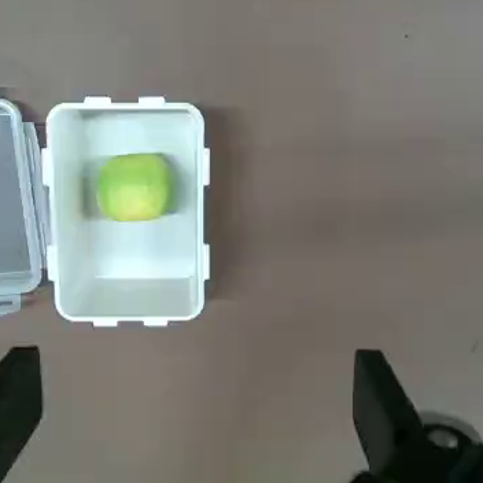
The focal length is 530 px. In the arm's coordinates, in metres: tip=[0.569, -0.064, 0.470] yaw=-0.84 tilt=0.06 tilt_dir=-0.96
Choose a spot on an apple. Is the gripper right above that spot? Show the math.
Apple: pixel (133, 187)
Going straight down, the gripper lands at: (204, 186)
Gap right in the picture ≈ -0.069 m
Gap up in the picture ≈ -0.001 m
Picture right, in the arm's axes = (cos(yaw), sin(yaw)) = (cos(-0.84), sin(-0.84)) = (0.667, -0.745)
Picture up, in the arm's axes = (-sin(yaw), cos(yaw)) = (0.745, 0.667)
Move = gap right * picture right + gap up * picture up = -0.069 * (0.667, -0.745) + (-0.001) * (0.745, 0.667) = (-0.047, 0.051) m
Goal = tip + move = (0.569, -0.064) + (-0.047, 0.051) = (0.522, -0.013) m
Distance to move = sqrt((-0.047)^2 + 0.051^2) = 0.069 m
Lined up (within 0.02 m)? 0.069 >= 0.02, so no
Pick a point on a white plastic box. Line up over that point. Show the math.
White plastic box: pixel (131, 301)
Going straight down, the gripper lands at: (204, 186)
Gap right in the picture ≈ -0.081 m
Gap up in the picture ≈ -0.130 m
Picture right, in the arm's axes = (cos(yaw), sin(yaw)) = (cos(-0.84), sin(-0.84)) = (0.667, -0.745)
Picture up, in the arm's axes = (-sin(yaw), cos(yaw)) = (0.745, 0.667)
Move = gap right * picture right + gap up * picture up = -0.081 * (0.667, -0.745) + (-0.130) * (0.745, 0.667) = (-0.151, -0.026) m
Goal = tip + move = (0.569, -0.064) + (-0.151, -0.026) = (0.418, -0.090) m
Distance to move = sqrt((-0.151)^2 + (-0.026)^2) = 0.153 m
Lined up before moving (within 0.02 m)? 0.153 >= 0.02, so no
